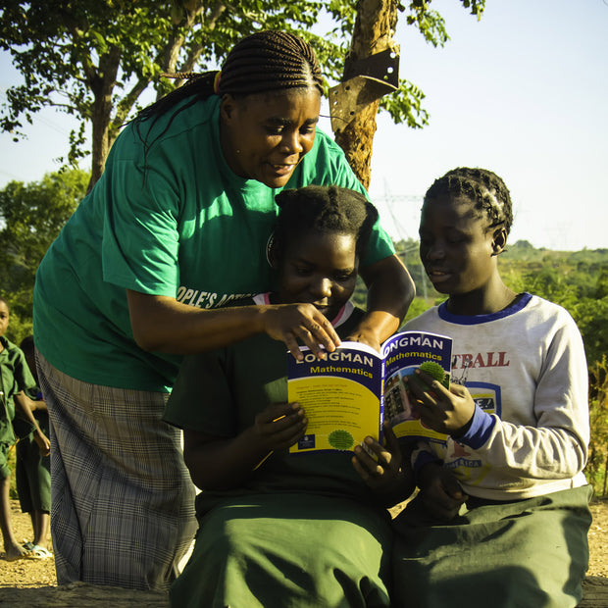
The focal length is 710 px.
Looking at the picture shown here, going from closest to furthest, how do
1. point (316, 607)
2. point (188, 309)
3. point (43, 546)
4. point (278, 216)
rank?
point (316, 607), point (188, 309), point (278, 216), point (43, 546)

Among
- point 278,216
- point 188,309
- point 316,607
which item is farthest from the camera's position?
point 278,216

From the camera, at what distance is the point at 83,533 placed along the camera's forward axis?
2.64 m

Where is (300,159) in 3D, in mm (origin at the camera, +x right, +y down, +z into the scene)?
(-12, -516, 2516)

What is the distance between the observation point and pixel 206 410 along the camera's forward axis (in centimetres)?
218

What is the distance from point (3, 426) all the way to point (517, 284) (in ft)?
42.9

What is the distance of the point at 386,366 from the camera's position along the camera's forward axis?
2.07 meters

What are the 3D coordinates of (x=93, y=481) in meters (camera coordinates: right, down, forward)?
(-0.79, 0.67, 2.66)

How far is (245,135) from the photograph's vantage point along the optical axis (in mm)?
2275

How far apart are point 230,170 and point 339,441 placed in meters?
1.03

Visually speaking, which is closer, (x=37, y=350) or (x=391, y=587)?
(x=391, y=587)

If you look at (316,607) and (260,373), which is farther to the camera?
(260,373)

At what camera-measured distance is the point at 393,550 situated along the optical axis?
7.13 ft

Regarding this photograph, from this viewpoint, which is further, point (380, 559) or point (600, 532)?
point (600, 532)

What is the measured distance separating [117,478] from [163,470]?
0.18 metres

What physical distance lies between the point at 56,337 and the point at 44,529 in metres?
4.13

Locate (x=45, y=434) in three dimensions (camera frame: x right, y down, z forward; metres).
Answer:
(-2.44, 1.24, 6.67)

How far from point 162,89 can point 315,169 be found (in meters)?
8.12

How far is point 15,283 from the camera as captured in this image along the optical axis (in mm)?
31531

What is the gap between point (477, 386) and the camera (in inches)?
92.0

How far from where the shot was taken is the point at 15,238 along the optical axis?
2867 centimetres

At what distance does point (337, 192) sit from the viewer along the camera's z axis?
250cm

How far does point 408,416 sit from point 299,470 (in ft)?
1.23
